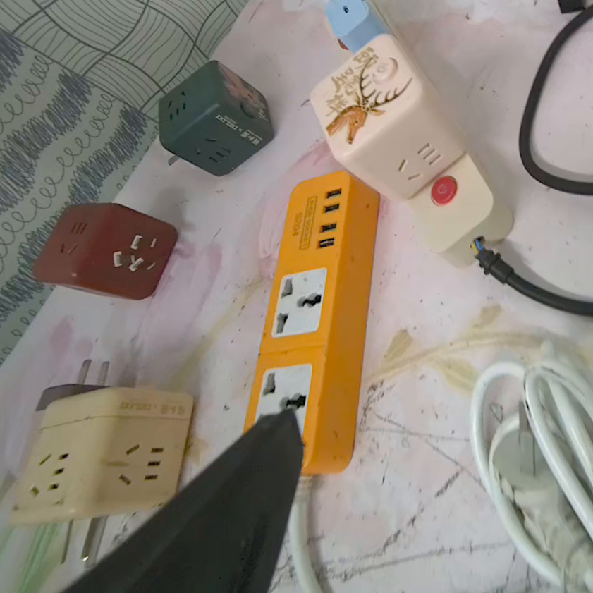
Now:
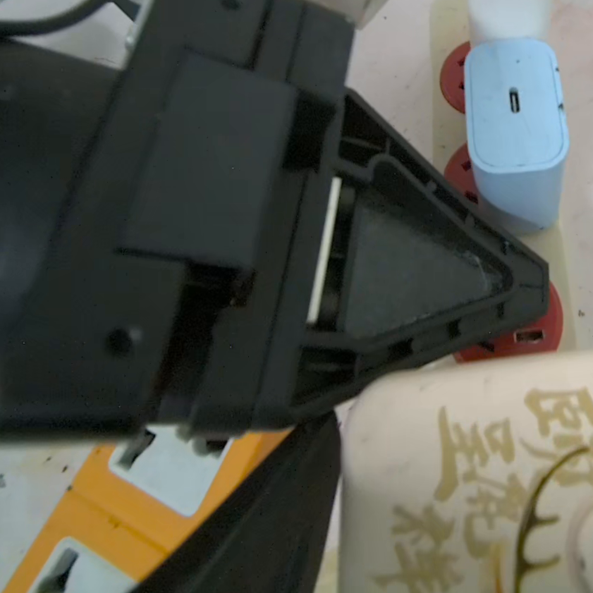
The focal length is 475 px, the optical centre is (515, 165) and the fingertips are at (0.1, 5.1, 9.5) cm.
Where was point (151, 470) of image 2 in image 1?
[292, 327]
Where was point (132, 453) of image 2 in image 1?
[280, 327]
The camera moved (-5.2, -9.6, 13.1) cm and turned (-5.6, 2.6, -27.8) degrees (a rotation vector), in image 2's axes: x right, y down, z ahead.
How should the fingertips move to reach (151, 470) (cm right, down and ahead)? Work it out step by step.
Match in image 1: (292, 327)
Lens distortion: small
Corrected for the turn = (292, 327) rotated by (5.6, -2.6, 27.8) degrees = (230, 154)
Parallax in y = 154 − 470 = -316 px
Pixels from centre = 154 − 165 = -11 px
Depth = (focal length × move down − pixels from centre × move ahead) / parallax = (475 × (-9.6) − (-11) × 13.1) / (-316) = (-4560 − (-144.1)) / (-316) = -4415.9 / (-316) = 14.0 cm
Right of the camera ≈ -10.8 cm
Down from the camera ≈ 8.4 cm
From the fingertips = (right, down, depth) − fingertips = (-10.8, 8.4, 14.0) − (0.1, 5.1, 9.5) = (-10.9, 3.3, 4.5) cm
Between the fingers? no
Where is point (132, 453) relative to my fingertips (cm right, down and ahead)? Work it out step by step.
Match in image 1: (280, 327)
Lens distortion: small
Corrected for the turn = (280, 327) rotated by (5.6, -2.6, 27.8) degrees = (219, 149)
Parallax in y = 149 − 453 = -304 px
Pixels from centre = 149 − 165 = -16 px
Depth = (focal length × move down − pixels from centre × move ahead) / parallax = (475 × (-9.6) − (-16) × 13.1) / (-304) = (-4560 − (-209.6)) / (-304) = -4350.4 / (-304) = 14.3 cm
Right of the camera ≈ -11.6 cm
Down from the camera ≈ 8.1 cm
From the fingertips = (right, down, depth) − fingertips = (-11.6, 8.1, 14.3) − (0.1, 5.1, 9.5) = (-11.7, 3.0, 4.8) cm
Between the fingers? no
